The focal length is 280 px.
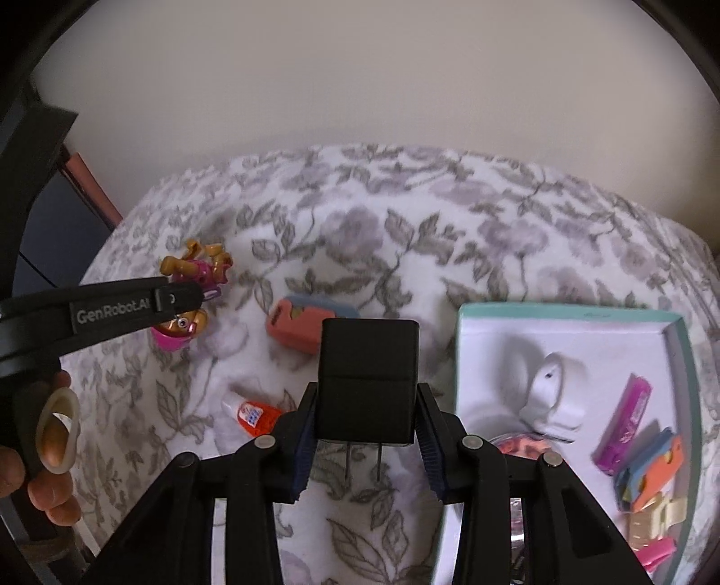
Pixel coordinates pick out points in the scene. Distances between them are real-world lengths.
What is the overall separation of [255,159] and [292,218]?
24.2 centimetres

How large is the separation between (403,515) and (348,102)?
18.71 inches

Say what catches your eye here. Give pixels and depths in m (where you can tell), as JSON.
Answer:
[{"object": "teal box", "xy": [674, 351]}, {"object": "plain beige wall", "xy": [360, 90], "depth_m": 0.295}, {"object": "black charger", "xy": [366, 383], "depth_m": 0.103}]

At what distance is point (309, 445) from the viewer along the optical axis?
3.58 inches

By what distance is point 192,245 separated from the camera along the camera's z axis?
161mm

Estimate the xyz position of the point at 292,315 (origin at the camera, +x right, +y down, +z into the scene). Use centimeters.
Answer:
(-5.5, -0.1, 20.7)

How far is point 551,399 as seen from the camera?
0.500 ft

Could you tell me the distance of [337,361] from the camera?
106 mm

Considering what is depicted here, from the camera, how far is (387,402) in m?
0.100

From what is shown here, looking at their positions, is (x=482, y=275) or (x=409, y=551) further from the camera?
(x=482, y=275)

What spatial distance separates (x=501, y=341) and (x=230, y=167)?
0.536m

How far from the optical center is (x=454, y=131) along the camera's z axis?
11.85 inches

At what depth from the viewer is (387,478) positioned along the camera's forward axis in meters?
0.156

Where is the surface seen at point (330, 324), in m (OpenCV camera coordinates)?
(-0.014, 0.003, 0.112)

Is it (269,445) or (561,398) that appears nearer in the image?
(269,445)

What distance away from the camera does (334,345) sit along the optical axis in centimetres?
10.9

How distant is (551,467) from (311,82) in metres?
0.484

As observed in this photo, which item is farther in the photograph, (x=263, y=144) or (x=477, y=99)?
(x=263, y=144)
